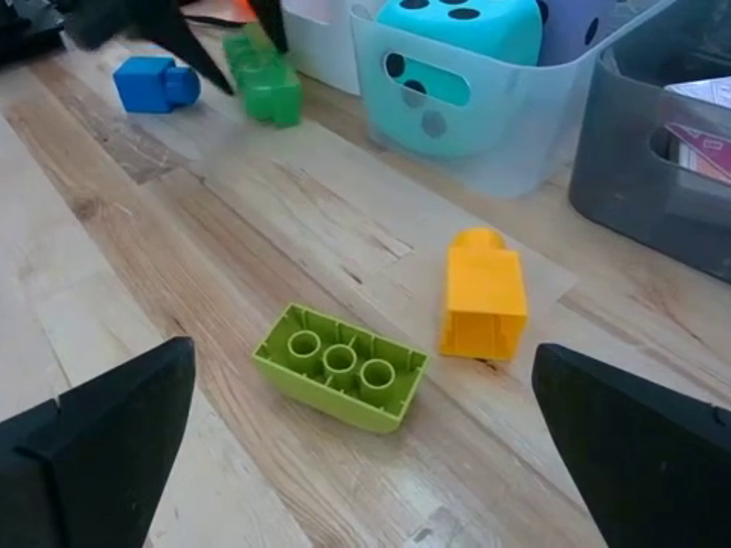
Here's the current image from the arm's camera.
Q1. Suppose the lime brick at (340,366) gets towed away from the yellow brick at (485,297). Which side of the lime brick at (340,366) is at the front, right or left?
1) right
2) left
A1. 2)

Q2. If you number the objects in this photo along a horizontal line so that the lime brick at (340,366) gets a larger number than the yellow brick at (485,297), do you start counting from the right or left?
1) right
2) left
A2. 1)

